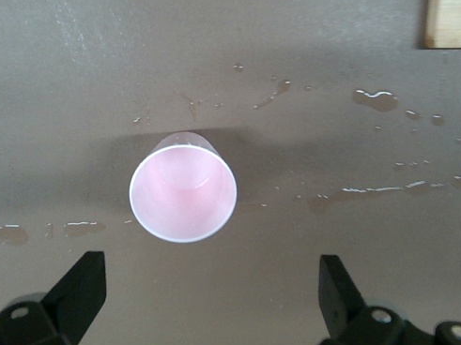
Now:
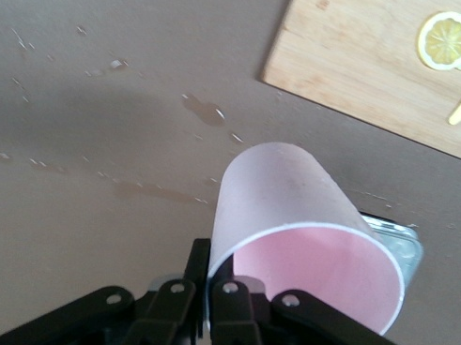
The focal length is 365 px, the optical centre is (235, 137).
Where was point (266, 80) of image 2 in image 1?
[435, 45]
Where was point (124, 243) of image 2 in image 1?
[332, 252]
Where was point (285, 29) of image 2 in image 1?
out of view
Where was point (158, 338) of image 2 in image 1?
on the gripper
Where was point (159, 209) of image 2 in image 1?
[356, 210]
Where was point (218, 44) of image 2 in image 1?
[372, 28]
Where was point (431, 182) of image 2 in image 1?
out of view
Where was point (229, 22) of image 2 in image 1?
[378, 1]
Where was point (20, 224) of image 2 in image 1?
[235, 267]
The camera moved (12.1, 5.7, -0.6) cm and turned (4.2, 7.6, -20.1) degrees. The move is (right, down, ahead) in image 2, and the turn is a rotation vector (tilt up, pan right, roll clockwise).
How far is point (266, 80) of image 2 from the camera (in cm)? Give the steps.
In image 1: (435, 45)
Lens distortion: small
Corrected for the turn = (435, 45) rotated by (-4.2, -7.6, 20.1) degrees = (389, 138)
Shift in x = 389 - 266 = 123 px
Pixels from centre = 389 - 235 = 154 px
Depth = (focal length * move right - pixels from centre * move ahead) / shift = (365 * 12.1 - 154 * (-0.6)) / 123 = (4416.5 - (-92.4)) / 123 = 4508.9 / 123 = 36.7 cm
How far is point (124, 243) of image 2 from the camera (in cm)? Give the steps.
In image 1: (332, 252)
Lens distortion: small
Corrected for the turn = (332, 252) rotated by (-4.2, -7.6, 20.1) degrees = (235, 298)
Shift in x = 235 - 124 = 111 px
Pixels from centre = 235 - 235 = 0 px
Depth = (focal length * move right - pixels from centre * move ahead) / shift = (365 * 12.1 - 0 * (-0.6)) / 111 = (4416.5 - 0) / 111 = 4416.5 / 111 = 39.8 cm
